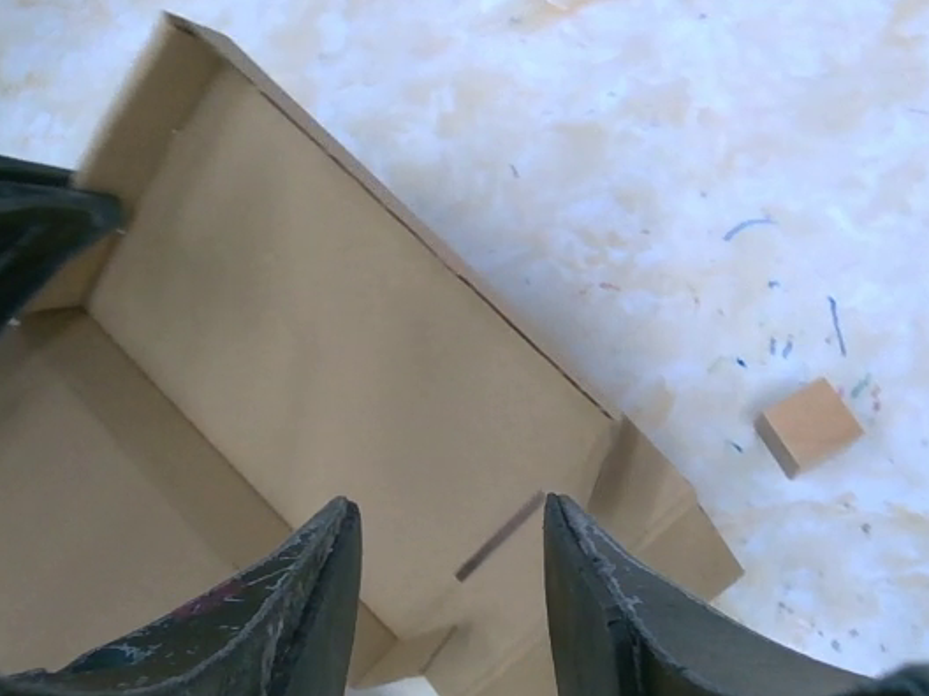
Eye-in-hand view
Question: Suppose a sheet of paper hides the photo's left half. Would most of the box at <266, 361> be hidden? Answer in JSON.
Answer: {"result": "yes"}

Question: Suppose a robot must pull the box at <266, 361>, not push it, so it lines up with the image centre. Which side of the box at <266, 361> should the gripper hold, right or left? Answer in JSON.
Answer: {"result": "right"}

